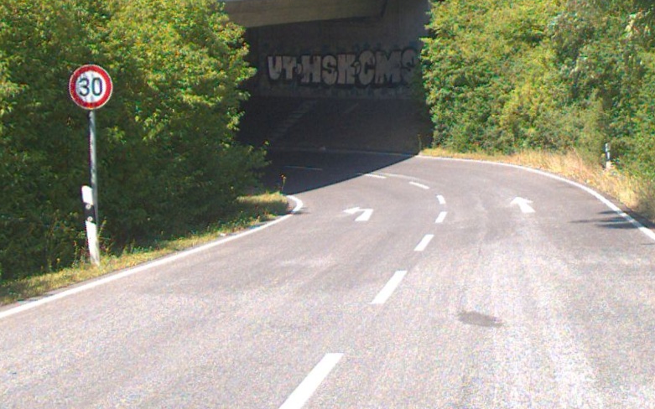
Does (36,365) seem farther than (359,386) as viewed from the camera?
Yes

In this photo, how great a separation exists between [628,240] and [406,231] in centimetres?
469

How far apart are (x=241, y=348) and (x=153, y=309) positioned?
2.78m

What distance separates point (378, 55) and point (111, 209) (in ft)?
127

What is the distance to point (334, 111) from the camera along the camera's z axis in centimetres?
5974

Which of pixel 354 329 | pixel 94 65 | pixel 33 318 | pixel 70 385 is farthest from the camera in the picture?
pixel 94 65

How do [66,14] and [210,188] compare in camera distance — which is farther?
[210,188]

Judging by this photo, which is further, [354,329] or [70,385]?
[354,329]

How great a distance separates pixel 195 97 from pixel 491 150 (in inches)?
971

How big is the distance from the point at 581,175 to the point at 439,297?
2383 cm

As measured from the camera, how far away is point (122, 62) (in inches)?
894

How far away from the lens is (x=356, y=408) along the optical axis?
7.83 metres

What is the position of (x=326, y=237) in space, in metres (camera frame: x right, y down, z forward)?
(0.00, 0.50, 21.99)

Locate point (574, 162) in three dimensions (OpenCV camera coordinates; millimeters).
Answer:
(6667, -1064, 36075)

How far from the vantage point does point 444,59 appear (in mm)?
52540

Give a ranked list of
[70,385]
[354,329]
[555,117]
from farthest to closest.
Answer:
[555,117] > [354,329] > [70,385]

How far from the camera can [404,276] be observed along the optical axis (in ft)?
49.3

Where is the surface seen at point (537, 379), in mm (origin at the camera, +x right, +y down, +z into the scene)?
(1326, 1058, 8567)

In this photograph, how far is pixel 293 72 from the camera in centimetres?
6450

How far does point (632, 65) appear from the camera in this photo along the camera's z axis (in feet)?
98.3

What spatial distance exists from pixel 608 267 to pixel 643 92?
1447 cm

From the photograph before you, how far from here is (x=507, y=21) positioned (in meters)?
49.7

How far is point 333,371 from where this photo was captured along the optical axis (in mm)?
9093
